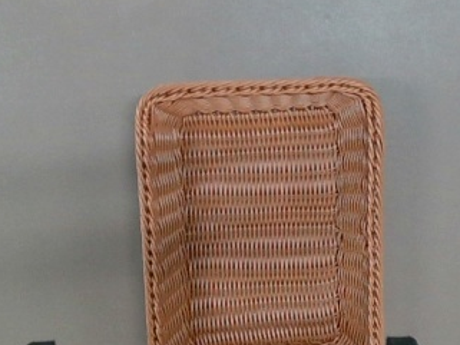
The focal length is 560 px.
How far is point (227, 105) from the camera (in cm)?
59.0
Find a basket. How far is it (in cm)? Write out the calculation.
Position in the image: (261, 172)
Opposite edges: (144, 244), (381, 238)
Span in the image = √((381 - 144)² + (244 - 238)²) = 237 px
Real span ≈ 24.0 cm
Distance from the camera = focal length · real span / span in the image = 560 · 24.0 / 237 = 56.7 cm
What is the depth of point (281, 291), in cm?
62.4
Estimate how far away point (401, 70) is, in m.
0.593
